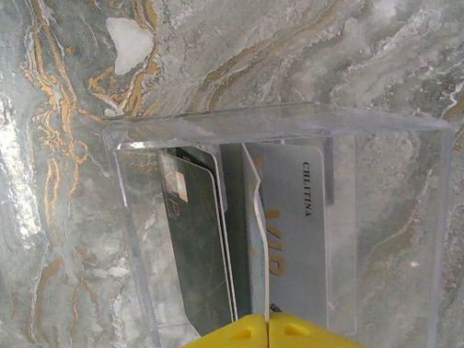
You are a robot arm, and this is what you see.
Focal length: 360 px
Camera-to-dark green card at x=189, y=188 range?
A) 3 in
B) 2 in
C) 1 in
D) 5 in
D
